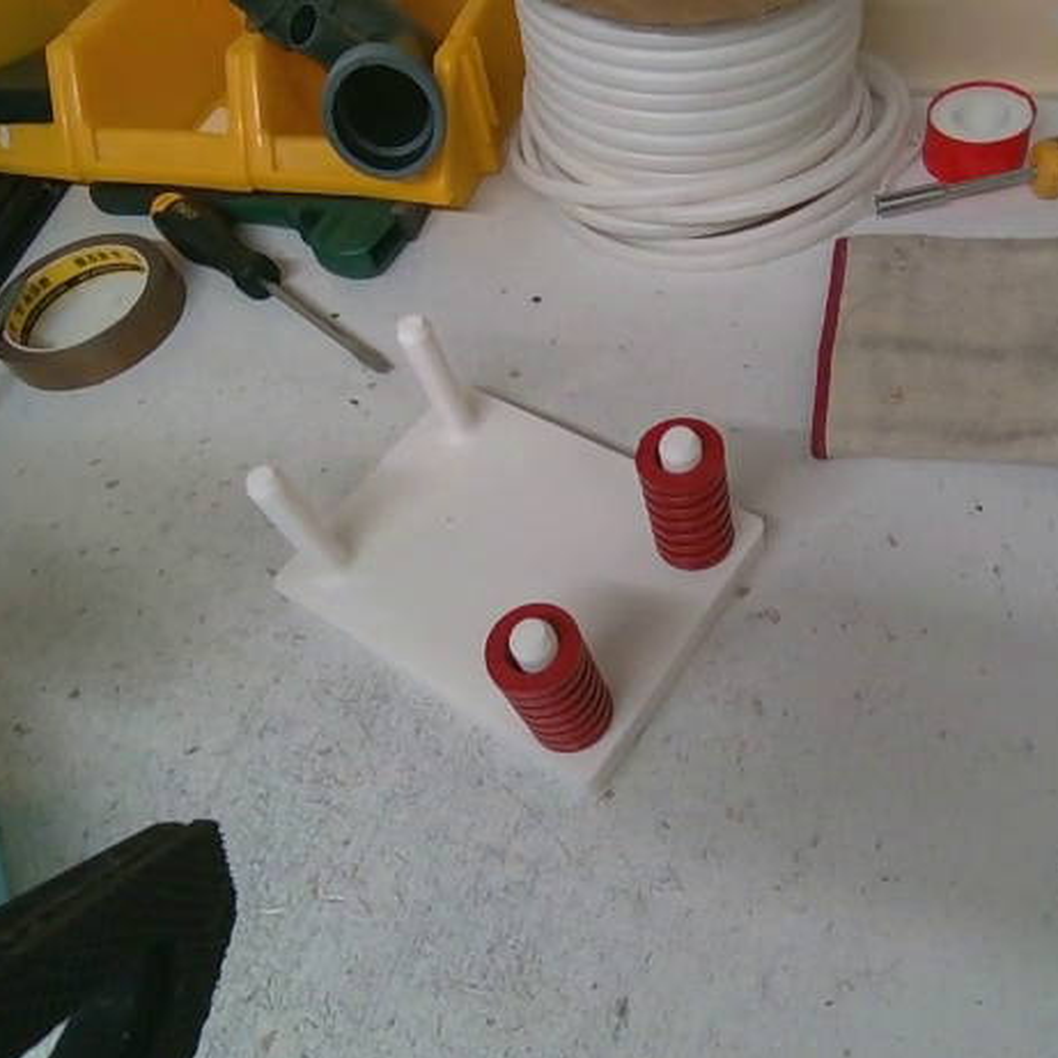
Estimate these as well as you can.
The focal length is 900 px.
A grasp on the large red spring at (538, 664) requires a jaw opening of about 26 mm.
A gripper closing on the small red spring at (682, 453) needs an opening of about 28 mm.
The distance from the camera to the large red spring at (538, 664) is 257 mm.
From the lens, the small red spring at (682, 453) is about 286 mm away.
